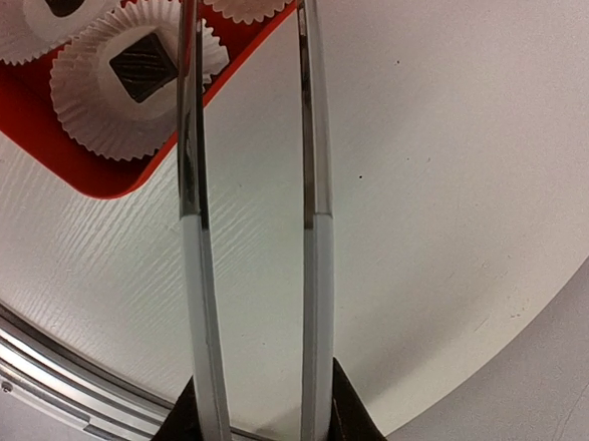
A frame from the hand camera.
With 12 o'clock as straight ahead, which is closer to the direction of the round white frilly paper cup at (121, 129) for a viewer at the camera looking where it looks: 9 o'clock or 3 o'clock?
9 o'clock

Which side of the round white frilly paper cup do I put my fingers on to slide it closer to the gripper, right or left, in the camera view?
left

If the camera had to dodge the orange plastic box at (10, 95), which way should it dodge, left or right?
right

